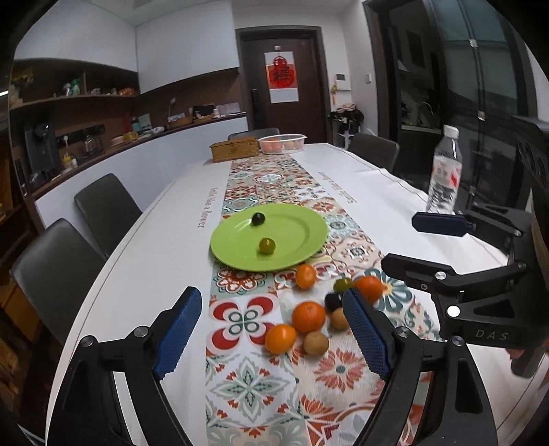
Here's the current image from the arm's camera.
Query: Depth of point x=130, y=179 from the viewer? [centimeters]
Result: 119.7 centimeters or so.
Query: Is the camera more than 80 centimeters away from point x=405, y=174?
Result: yes
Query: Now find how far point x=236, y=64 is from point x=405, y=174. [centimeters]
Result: I'd say 207.5 centimeters.
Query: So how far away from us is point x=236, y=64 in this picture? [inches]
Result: It's 58.0 inches away.
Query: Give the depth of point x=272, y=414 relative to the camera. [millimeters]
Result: About 151 millimeters from the camera.
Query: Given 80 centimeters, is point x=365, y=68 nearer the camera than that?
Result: no
